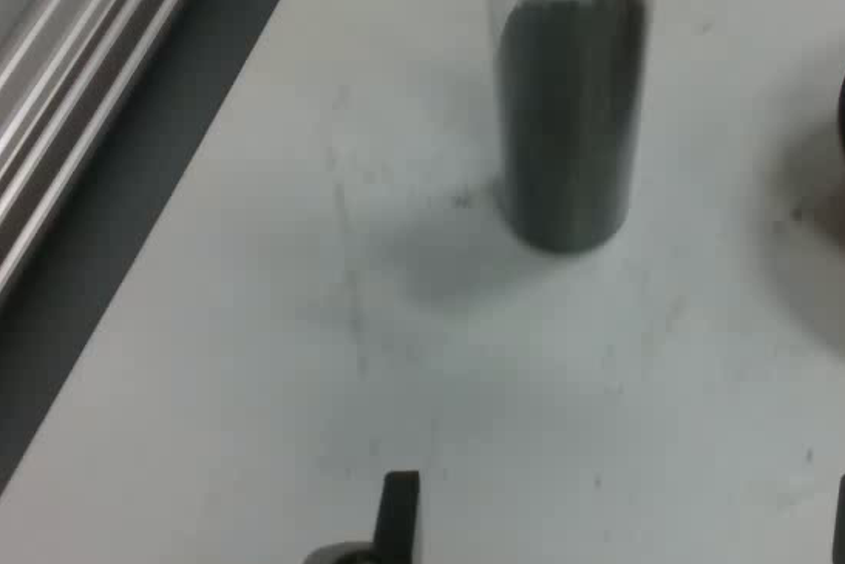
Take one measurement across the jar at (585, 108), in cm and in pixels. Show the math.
Actual span ≈ 5.9 cm
Edges: (498, 108), (638, 108)
Span in the image = 638 − 498 = 140 px
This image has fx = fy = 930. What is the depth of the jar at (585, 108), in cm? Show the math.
Depth = focal length × actual span / span in the image = 930 × 5.9 / 140 = 39.2 cm
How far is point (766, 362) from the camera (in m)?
0.43
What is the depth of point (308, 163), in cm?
49.8
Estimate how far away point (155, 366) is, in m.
0.45
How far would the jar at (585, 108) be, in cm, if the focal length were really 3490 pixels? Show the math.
Depth = focal length × actual span / span in the image = 3490 × 5.9 / 140 = 147.1 cm
